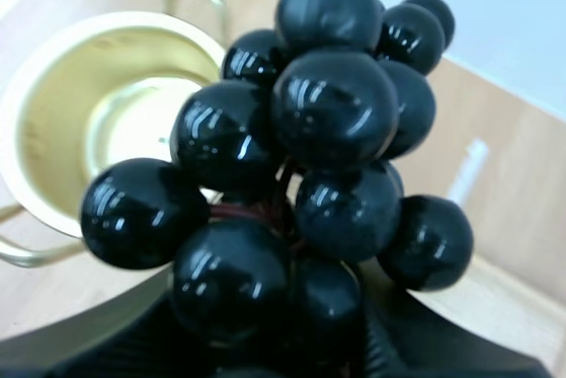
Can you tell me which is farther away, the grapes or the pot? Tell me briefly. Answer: The pot is deeper.
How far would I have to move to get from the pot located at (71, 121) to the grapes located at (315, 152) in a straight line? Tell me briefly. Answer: Straight line: 29 cm.
